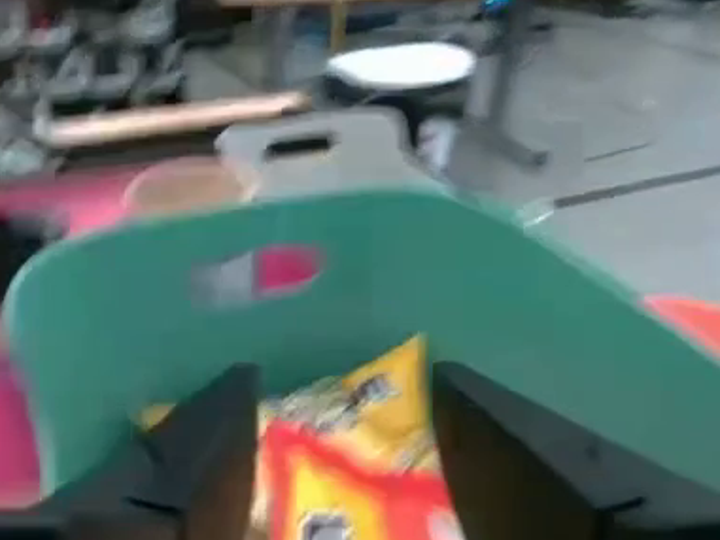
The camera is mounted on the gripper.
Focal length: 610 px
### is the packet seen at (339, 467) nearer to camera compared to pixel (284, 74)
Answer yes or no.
yes

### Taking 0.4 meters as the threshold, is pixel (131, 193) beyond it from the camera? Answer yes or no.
no

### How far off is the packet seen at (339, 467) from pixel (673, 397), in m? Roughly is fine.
0.10 meters or so.

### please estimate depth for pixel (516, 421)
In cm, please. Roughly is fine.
I'd say 8 centimeters.

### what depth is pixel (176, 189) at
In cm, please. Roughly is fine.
27 centimeters.

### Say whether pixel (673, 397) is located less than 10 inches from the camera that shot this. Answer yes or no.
yes

